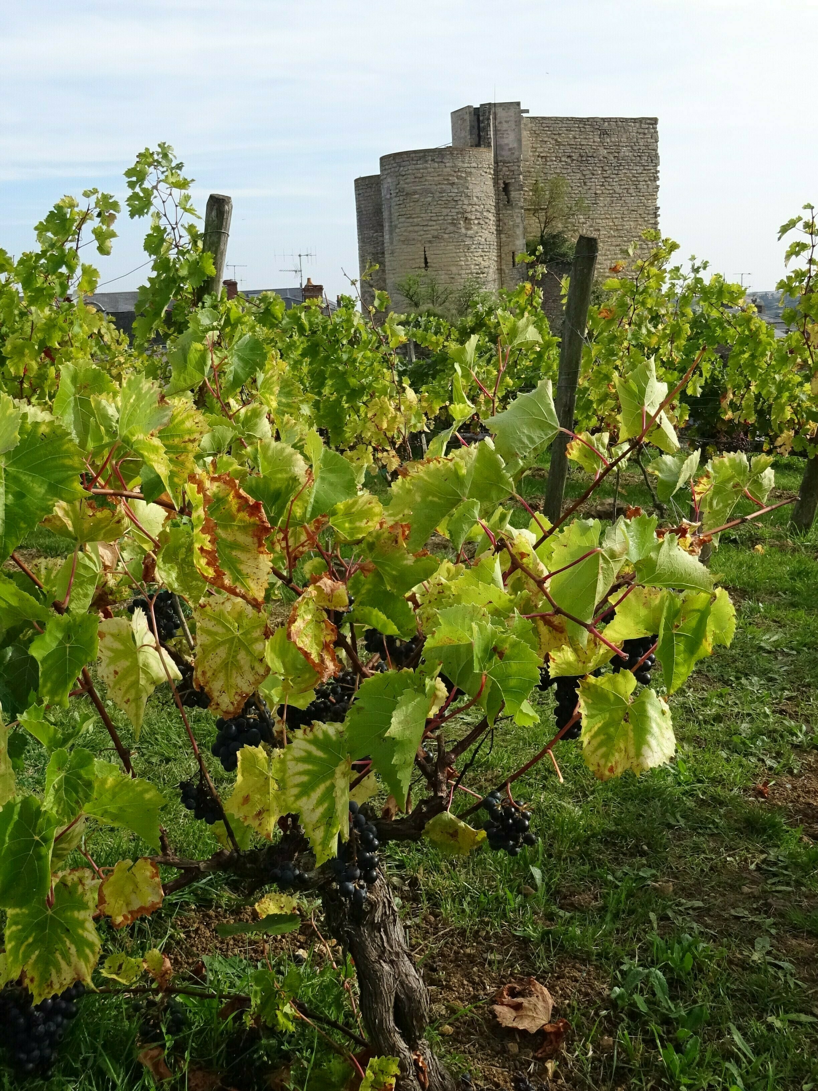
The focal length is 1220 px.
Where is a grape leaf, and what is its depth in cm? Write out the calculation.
Position in the image: (388, 727)
Edge pixels: (388, 671), (399, 806)
Size in the image = sqrt((399 - 388)^2 + (806 - 671)^2) = 135 px
Real size: about 12.6 cm
Distance from the camera = focal length * real size / size in the image = 1220 * 12.6 / 135 = 113.9 cm
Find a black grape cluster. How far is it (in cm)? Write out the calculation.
Position in the image: (357, 859)
Edge pixels: (354, 800), (355, 907)
Size in the image = sqrt((355 - 354)^2 + (907 - 800)^2) = 107 px
Real size: about 11.4 cm
Distance from the camera = focal length * real size / size in the image = 1220 * 11.4 / 107 = 130.0 cm
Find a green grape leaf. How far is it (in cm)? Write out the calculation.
Position in the image: (318, 785)
Edge pixels: (315, 724), (324, 861)
Size in the image = sqrt((324 - 315)^2 + (861 - 724)^2) = 137 px
Real size: about 12.9 cm
Distance from the camera = focal length * real size / size in the image = 1220 * 12.9 / 137 = 114.9 cm
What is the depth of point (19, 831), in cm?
113.6
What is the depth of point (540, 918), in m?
1.76
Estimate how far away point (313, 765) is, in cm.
115.4
